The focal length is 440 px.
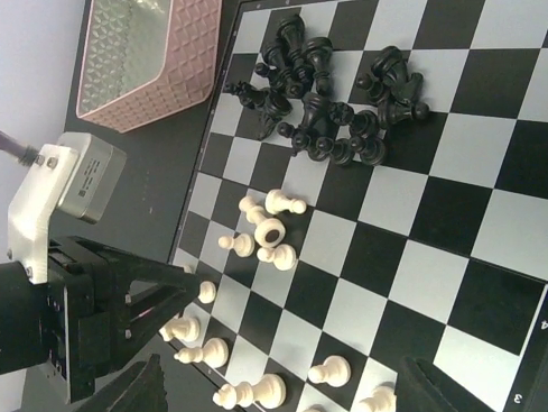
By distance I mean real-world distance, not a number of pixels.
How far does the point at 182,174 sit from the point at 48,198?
0.197 m

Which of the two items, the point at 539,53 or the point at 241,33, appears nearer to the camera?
the point at 539,53

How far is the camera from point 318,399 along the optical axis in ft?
0.772

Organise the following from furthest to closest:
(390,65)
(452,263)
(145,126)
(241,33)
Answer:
1. (145,126)
2. (241,33)
3. (390,65)
4. (452,263)

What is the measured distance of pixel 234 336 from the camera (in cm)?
29.0

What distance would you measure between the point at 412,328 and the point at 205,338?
15.9 centimetres

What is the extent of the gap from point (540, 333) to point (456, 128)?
0.098m

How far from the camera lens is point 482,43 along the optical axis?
0.211 metres

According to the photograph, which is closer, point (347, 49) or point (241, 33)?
point (347, 49)

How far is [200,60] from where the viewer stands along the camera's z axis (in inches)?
14.87

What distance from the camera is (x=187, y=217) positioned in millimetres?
351

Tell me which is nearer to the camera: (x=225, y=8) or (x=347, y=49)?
(x=347, y=49)

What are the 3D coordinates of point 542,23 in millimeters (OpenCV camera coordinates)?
(117, -79, 195)

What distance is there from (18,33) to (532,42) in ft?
2.293

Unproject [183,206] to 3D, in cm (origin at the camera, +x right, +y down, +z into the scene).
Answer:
(-7.4, 0.0, 35.9)

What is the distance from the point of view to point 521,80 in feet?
0.643

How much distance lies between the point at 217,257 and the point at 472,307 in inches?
7.03

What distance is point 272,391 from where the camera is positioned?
0.812ft

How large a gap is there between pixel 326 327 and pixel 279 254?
0.051 metres

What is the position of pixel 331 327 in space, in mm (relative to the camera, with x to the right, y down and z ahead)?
(31, 67, 239)

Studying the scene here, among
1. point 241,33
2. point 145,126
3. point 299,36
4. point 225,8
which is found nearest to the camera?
point 299,36

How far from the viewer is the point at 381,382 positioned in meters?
0.213

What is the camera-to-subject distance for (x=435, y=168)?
215 millimetres
